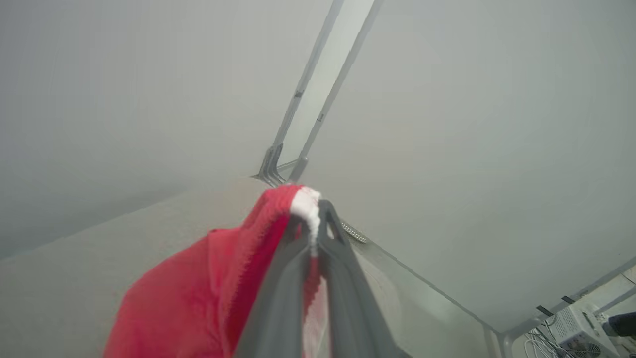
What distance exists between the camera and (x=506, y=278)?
2.316 feet

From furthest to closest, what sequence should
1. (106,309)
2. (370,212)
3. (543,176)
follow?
1. (370,212)
2. (543,176)
3. (106,309)

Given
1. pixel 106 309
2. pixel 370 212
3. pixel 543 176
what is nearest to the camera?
pixel 106 309

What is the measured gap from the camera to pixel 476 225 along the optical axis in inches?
27.12

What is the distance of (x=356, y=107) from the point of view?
71.8cm

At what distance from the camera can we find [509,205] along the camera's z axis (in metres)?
0.64

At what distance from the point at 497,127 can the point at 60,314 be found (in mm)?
836

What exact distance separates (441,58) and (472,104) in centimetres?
13.4

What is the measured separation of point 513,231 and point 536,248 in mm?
76

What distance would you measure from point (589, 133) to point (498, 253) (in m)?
0.37

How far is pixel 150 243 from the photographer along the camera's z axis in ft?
1.12

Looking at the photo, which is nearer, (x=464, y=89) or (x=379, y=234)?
(x=464, y=89)

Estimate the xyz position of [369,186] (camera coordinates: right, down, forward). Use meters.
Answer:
(0.168, -0.011, 0.782)

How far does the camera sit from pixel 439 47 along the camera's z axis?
0.58 meters

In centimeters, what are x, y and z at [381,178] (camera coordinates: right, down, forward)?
(19.8, -3.6, 75.6)

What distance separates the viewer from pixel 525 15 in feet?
1.61

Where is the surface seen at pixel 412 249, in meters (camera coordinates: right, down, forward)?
(0.315, 0.197, 0.802)

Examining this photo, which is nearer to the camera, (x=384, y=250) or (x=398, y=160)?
(x=398, y=160)

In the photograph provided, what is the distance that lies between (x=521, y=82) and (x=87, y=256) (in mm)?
853

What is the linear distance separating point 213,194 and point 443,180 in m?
0.60

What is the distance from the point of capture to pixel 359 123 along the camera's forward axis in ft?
2.39

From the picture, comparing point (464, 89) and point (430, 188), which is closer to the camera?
point (464, 89)

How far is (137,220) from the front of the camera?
36.3 centimetres
